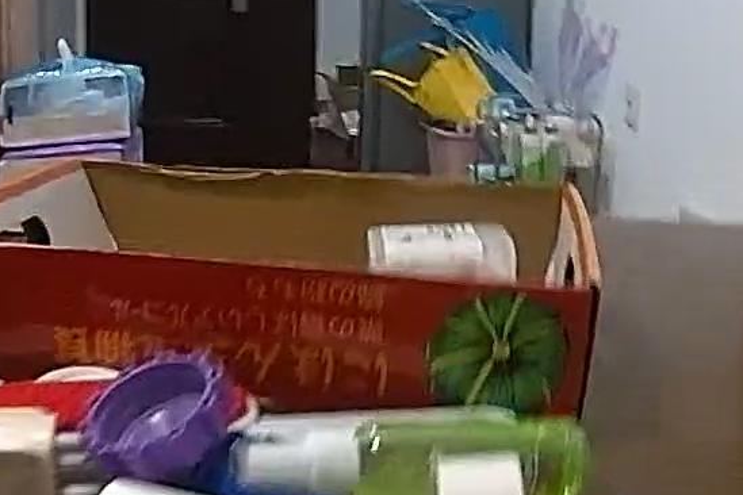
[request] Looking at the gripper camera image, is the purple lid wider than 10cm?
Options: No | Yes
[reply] No
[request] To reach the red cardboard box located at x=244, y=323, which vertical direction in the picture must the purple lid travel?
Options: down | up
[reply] up
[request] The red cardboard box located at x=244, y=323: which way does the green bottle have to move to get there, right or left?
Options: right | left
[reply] left
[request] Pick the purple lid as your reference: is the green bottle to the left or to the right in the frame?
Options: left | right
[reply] right
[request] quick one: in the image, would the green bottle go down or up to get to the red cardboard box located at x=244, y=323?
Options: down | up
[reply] up
